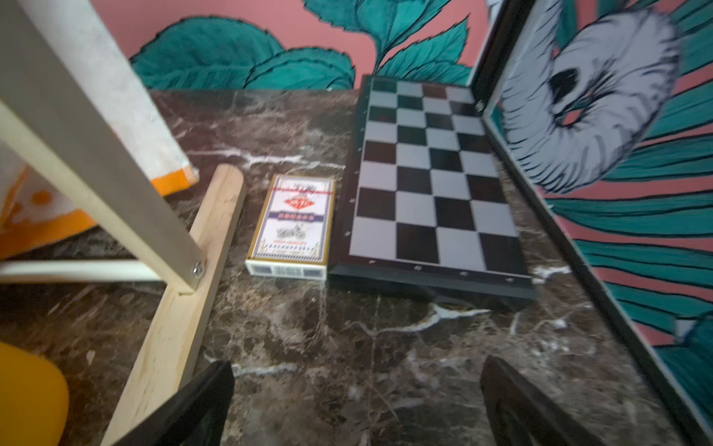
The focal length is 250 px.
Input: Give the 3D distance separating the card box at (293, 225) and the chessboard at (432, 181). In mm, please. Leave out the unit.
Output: 126
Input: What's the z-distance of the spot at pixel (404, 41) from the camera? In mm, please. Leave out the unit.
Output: 360
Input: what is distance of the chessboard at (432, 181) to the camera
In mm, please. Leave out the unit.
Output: 222
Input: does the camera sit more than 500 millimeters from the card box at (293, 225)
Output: nope
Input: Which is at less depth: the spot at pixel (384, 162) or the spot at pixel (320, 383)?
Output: spot at pixel (320, 383)
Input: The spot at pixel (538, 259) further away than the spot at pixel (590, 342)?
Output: yep
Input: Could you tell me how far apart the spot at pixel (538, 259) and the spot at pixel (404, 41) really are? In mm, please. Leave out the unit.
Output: 323
